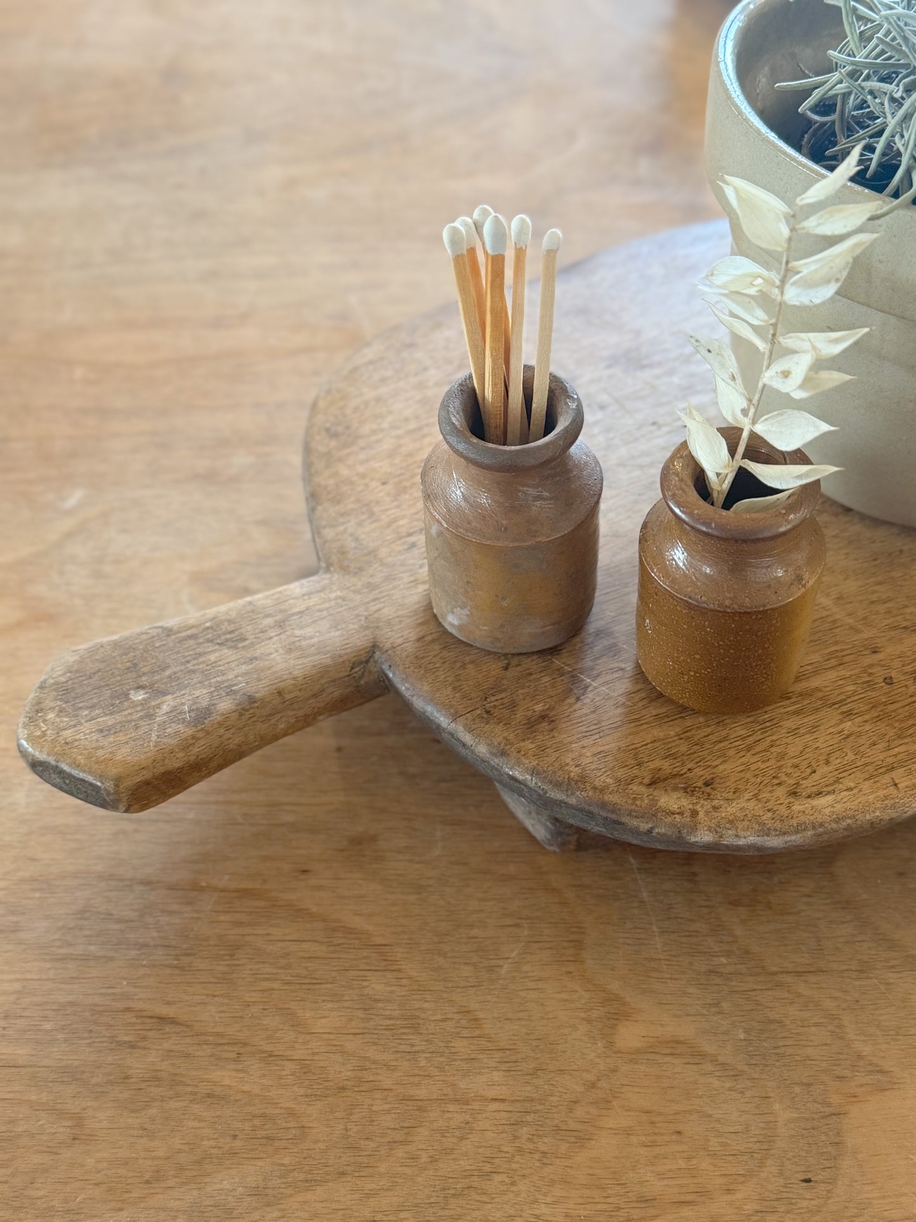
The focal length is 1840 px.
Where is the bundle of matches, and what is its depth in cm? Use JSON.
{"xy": [501, 321], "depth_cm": 43.1}
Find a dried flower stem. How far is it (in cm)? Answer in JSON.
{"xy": [766, 366], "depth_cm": 41.9}
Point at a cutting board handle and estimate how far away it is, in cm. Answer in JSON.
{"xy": [198, 692], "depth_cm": 47.6}
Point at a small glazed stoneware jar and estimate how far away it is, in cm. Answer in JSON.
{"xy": [512, 524], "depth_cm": 45.0}
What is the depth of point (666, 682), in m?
0.47
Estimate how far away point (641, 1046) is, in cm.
47.2
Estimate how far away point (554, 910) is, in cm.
50.0
